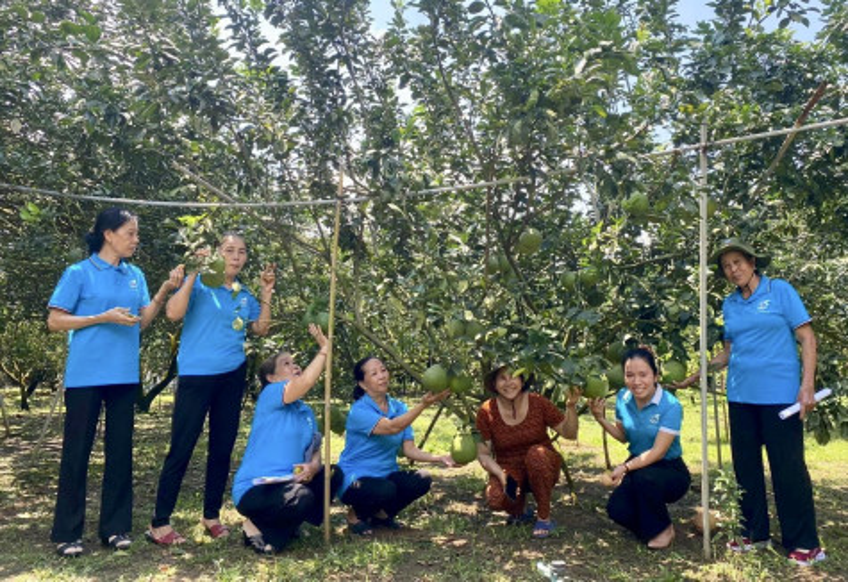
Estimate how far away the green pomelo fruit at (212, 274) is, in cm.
327.3
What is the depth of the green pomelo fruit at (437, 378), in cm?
344.9
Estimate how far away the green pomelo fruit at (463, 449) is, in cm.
371.1
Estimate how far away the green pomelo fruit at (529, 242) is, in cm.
358.5
